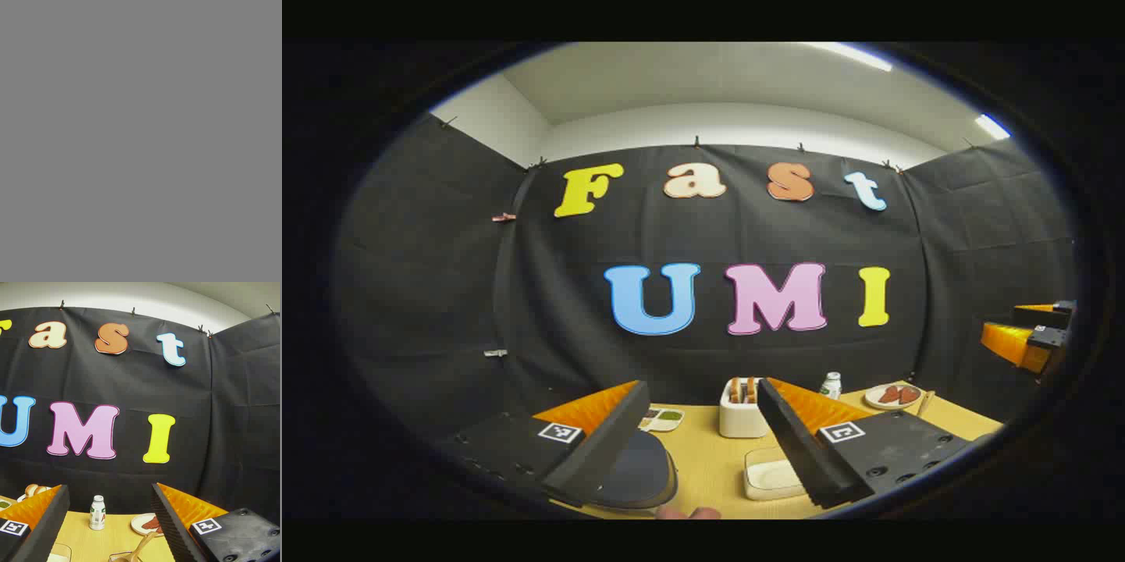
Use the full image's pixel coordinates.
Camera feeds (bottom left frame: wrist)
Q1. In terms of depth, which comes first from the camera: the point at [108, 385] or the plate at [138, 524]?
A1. plate at [138, 524]

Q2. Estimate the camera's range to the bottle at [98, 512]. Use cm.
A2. 56.2

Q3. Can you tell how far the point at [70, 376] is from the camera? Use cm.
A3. 82.6

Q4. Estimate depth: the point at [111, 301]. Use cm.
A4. 102.3

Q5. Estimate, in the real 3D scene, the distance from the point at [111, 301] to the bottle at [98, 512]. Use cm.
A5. 157.4

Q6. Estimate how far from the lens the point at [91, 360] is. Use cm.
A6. 87.0

